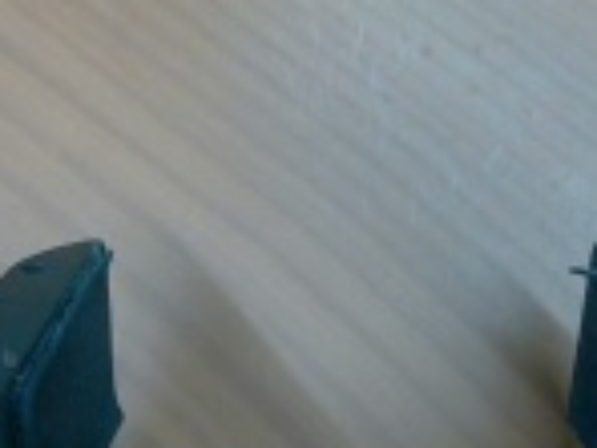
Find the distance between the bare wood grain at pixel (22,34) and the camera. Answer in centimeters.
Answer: Estimated at 13.1 cm.
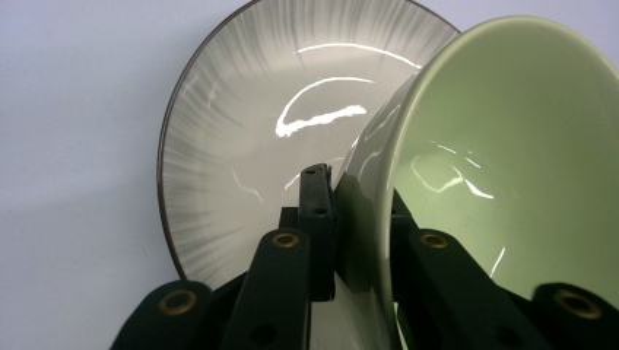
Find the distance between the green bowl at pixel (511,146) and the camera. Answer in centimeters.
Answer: Estimated at 17.0 cm.
